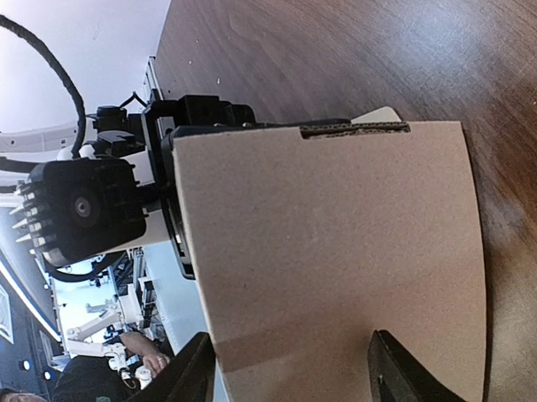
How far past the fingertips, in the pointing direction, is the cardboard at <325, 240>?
17 mm.
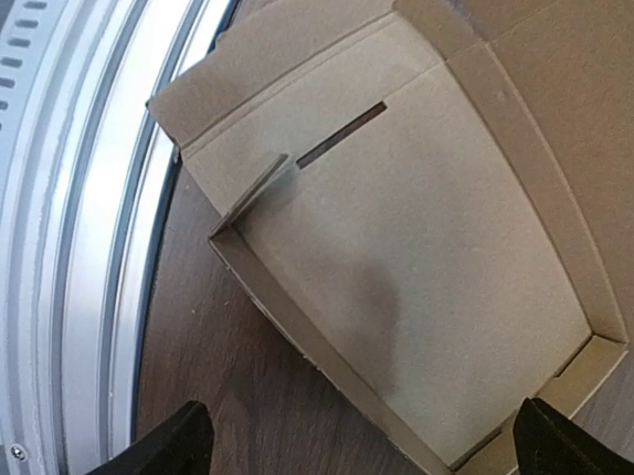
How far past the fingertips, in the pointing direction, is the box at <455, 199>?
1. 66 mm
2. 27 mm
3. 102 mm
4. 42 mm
3
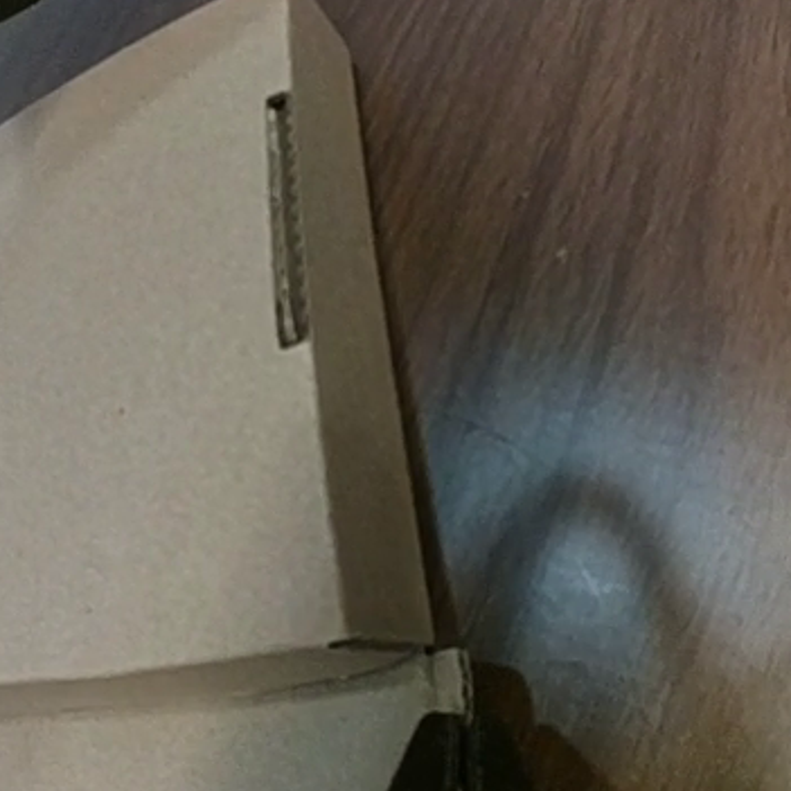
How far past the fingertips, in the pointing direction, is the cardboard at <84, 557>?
6 mm.
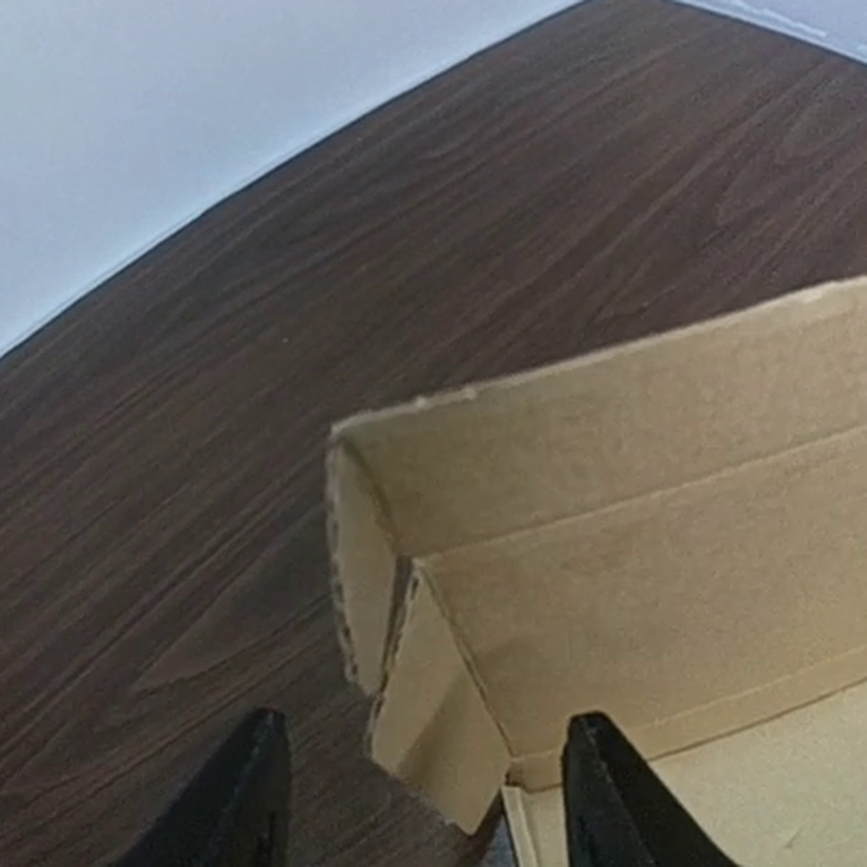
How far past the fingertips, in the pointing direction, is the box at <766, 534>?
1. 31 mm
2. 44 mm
1
